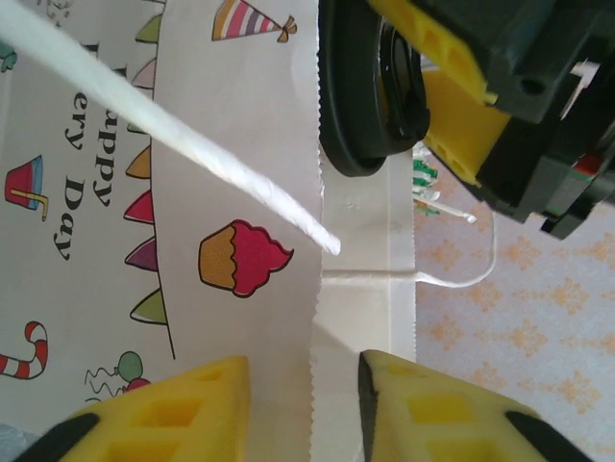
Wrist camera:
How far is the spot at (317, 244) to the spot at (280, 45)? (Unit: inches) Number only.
2
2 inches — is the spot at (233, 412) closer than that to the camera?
No.
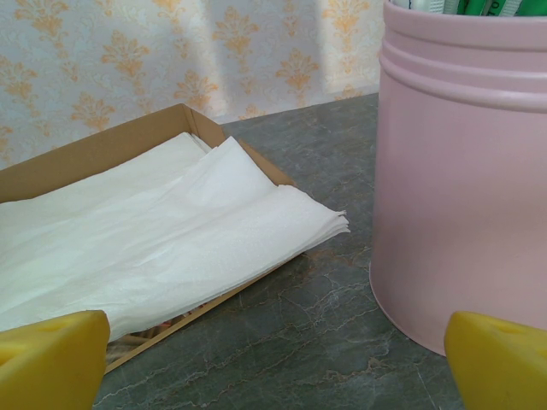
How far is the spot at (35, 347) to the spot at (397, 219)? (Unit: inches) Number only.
5
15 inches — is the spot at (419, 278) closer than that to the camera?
Yes.
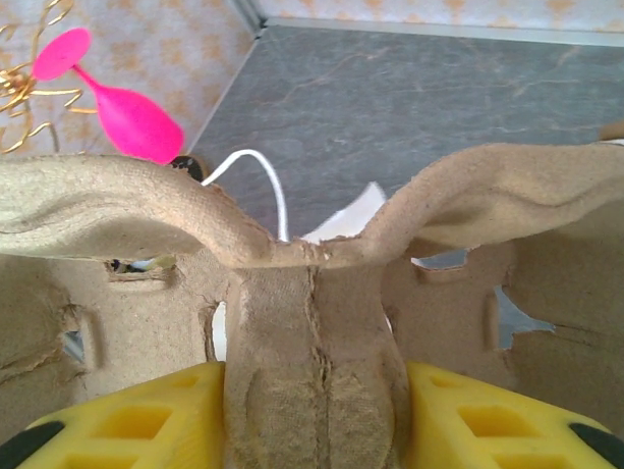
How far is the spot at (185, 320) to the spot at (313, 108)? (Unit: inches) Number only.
24
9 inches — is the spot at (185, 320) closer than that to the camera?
Yes.
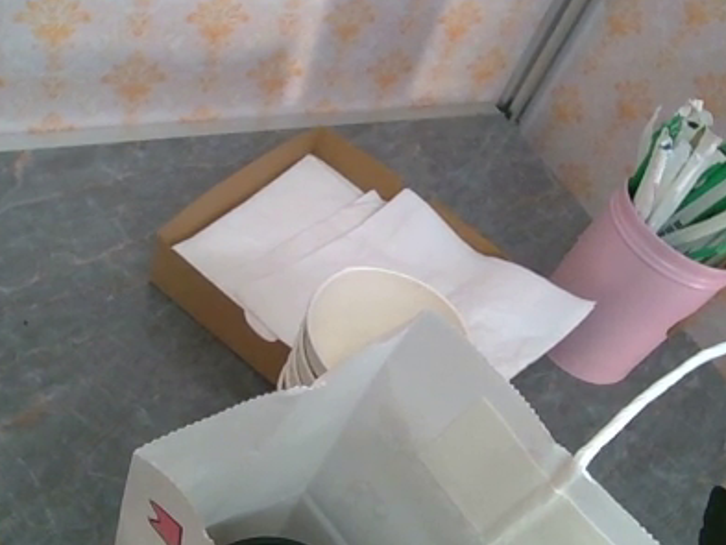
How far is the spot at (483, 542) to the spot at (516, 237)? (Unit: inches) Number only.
20
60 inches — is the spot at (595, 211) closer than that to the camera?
Yes.
